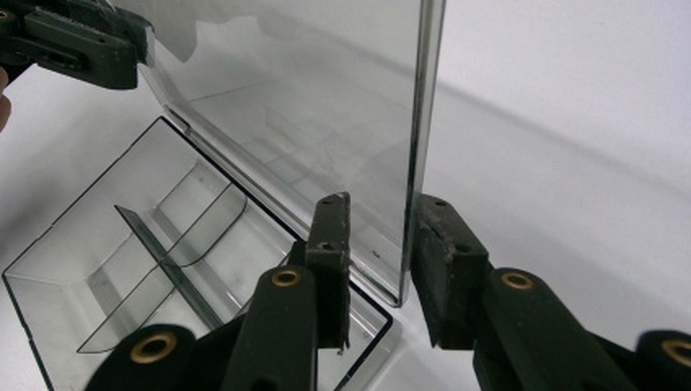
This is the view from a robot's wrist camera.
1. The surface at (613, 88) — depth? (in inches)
7.3 inches or so.
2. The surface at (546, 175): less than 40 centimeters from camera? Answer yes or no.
yes
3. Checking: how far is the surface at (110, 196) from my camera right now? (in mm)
Looks like 212 millimeters.
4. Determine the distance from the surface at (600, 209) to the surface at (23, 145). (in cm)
Around 45.7 centimeters, point to point.
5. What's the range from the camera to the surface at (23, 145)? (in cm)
About 33.1 centimeters.
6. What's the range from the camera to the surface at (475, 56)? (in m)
Depth: 0.221 meters.
